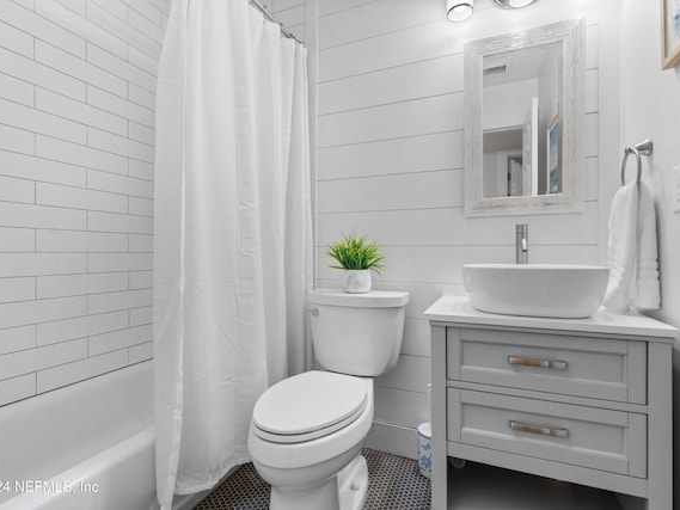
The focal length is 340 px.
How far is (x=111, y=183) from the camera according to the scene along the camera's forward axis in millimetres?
1668

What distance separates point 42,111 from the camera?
141 cm

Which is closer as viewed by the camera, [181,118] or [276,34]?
[181,118]

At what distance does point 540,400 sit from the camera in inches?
39.7

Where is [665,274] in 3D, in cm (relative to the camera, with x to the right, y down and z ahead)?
(97, 6, 100)

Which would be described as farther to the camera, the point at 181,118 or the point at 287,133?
the point at 287,133

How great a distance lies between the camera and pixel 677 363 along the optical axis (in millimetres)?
952

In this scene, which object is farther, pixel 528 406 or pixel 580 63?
pixel 580 63

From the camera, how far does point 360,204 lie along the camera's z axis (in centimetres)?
181

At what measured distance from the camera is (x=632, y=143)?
3.92 ft

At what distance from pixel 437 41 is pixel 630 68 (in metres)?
0.78

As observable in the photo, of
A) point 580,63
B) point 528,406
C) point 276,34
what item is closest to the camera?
point 528,406

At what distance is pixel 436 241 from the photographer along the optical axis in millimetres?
1625

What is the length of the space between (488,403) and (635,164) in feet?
3.23

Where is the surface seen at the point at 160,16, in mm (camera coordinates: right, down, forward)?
(-946, -1263, 1848)

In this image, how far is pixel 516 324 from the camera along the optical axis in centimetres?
101

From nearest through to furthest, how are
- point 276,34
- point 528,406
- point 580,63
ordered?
point 528,406 → point 580,63 → point 276,34

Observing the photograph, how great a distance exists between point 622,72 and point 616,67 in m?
0.04

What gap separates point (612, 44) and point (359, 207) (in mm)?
1228

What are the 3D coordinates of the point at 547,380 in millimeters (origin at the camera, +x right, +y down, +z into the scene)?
(614, 370, 1000)

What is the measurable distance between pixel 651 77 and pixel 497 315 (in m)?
0.89

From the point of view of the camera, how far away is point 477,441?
42.5 inches

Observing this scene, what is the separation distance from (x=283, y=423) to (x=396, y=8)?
191 centimetres
